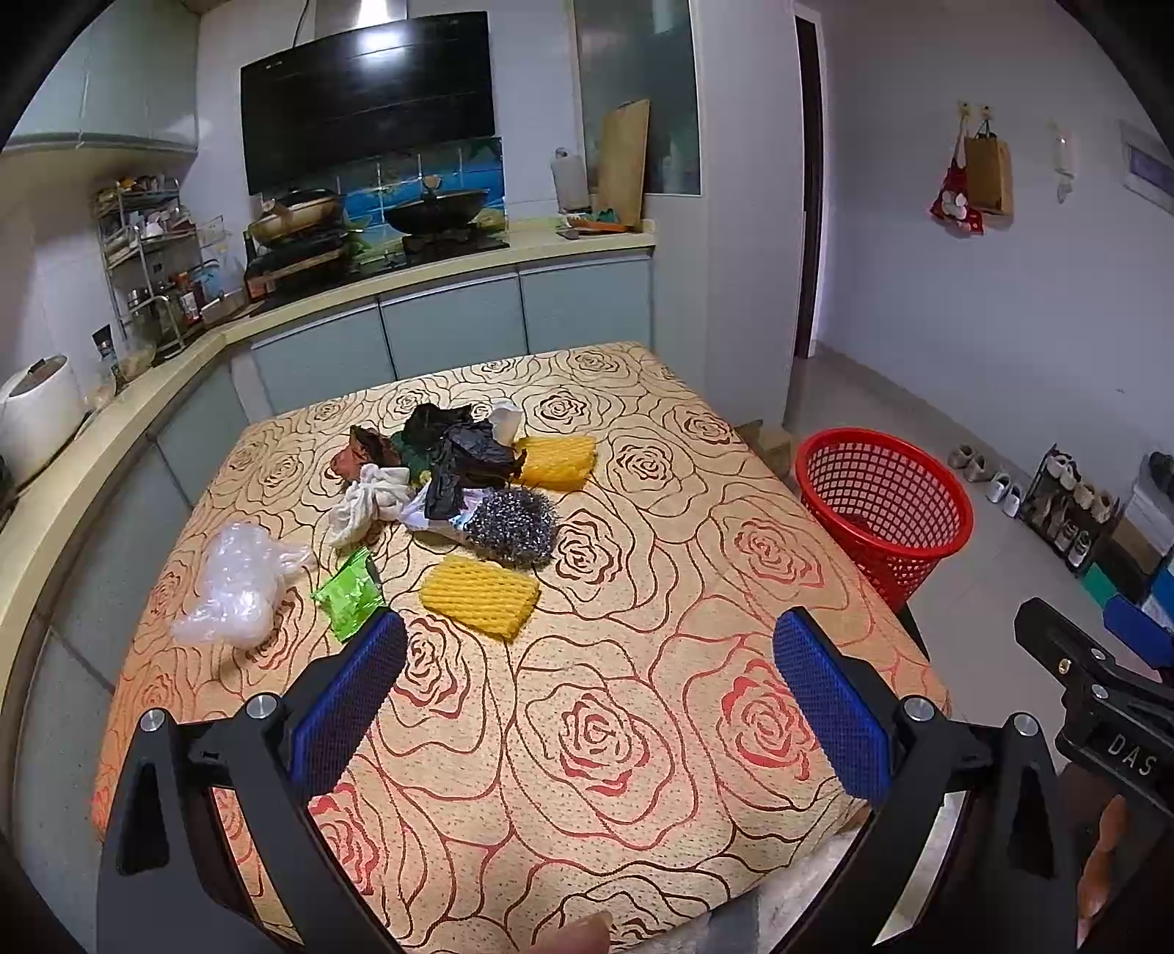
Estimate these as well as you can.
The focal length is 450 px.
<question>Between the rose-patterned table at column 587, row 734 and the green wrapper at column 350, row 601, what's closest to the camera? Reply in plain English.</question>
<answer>From the camera's viewpoint, the closer of the rose-patterned table at column 587, row 734 and the green wrapper at column 350, row 601 is the rose-patterned table.</answer>
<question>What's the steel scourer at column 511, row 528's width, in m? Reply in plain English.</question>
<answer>The true width of the steel scourer at column 511, row 528 is 0.069 m.</answer>
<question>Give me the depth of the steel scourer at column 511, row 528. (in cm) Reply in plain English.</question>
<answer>In camera coordinates, the steel scourer at column 511, row 528 has a depth of 31.9 cm.</answer>
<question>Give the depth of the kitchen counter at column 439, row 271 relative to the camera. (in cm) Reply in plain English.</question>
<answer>Looking through the camera, the kitchen counter at column 439, row 271 is about 98.1 cm away.</answer>
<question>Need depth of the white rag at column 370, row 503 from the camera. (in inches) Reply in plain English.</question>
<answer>The white rag at column 370, row 503 appears at a camera distance of 13.7 in.</answer>
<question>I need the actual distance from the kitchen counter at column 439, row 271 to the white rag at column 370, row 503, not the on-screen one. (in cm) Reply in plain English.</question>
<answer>distance from the kitchen counter at column 439, row 271 to the white rag at column 370, row 503 is roughly 85.6 cm</answer>
